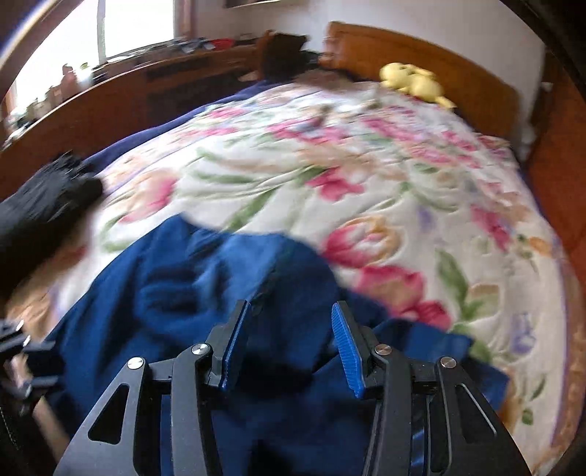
What's the depth to the surface at <343, 118> in mm?
Answer: 730 mm.
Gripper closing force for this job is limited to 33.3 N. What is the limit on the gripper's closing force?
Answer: The closing force is limited to 33.3 N.
i need the depth for the surface at <410, 119>
(in mm)
Answer: I'd estimate 821 mm.
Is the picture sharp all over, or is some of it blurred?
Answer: Some of it is blurred, with the bed and cloth looking soft while the gripper fingers are fairly sharp.
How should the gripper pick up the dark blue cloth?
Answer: Pinch a raised fold of the cloth and lift slowly, so that it doesn't also grab the bed cover.
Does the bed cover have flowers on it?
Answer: Yes, the bed cover has a floral pattern.
